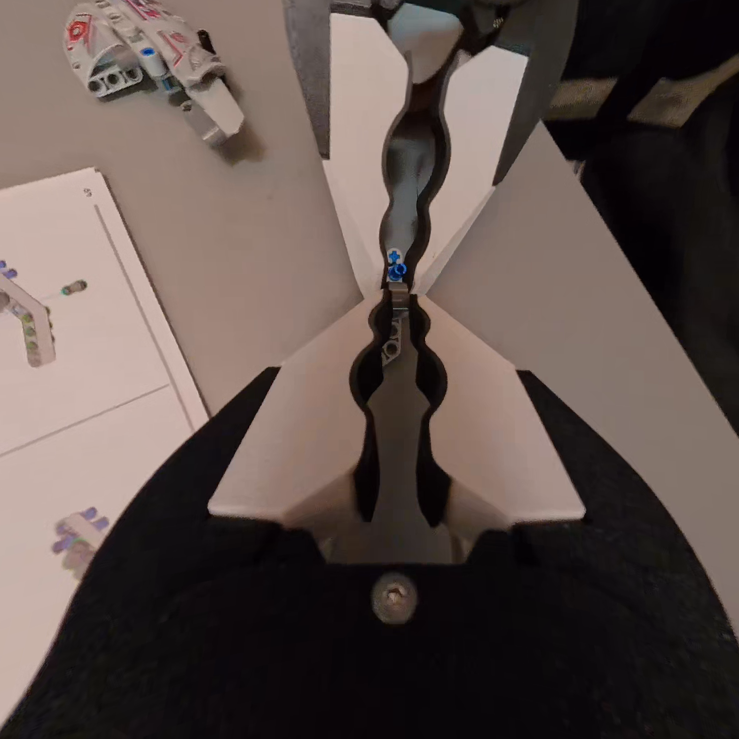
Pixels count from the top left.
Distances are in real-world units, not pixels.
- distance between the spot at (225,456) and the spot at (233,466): 0.3 cm
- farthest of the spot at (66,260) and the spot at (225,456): the spot at (66,260)
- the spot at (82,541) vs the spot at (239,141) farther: the spot at (239,141)
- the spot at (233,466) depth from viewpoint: 7.6 cm
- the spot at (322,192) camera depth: 17.8 cm
